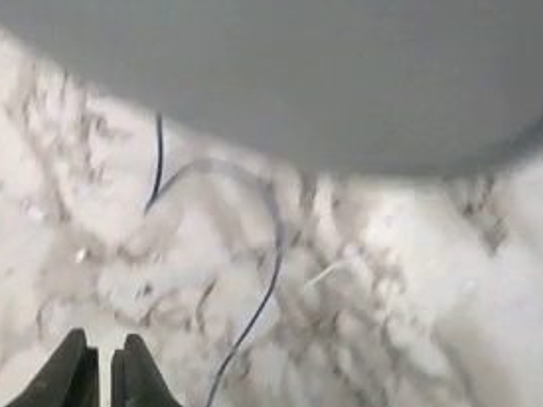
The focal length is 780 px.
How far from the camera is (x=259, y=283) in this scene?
0.393m

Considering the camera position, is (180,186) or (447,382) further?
(180,186)

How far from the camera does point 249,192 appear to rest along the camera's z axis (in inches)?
16.39

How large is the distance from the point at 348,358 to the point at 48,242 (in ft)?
0.587

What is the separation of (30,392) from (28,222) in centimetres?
34.4

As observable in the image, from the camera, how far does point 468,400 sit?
1.158 feet

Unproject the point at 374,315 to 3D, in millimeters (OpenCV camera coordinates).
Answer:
(47, 53, 376)

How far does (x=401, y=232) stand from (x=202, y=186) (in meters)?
0.107

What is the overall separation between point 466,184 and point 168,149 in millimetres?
158

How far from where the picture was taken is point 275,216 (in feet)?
1.337

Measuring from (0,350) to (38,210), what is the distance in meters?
0.085

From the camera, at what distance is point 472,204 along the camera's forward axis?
1.283 ft

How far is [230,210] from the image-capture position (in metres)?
0.414

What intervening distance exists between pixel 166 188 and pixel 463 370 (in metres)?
0.178

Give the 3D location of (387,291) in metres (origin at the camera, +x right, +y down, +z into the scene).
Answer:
(0.054, 0.042, 0.380)

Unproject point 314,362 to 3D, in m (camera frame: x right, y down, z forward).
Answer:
(0.020, 0.075, 0.372)

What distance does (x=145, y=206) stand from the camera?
425 millimetres

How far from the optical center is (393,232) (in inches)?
15.44

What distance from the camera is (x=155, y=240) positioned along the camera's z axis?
0.415 m
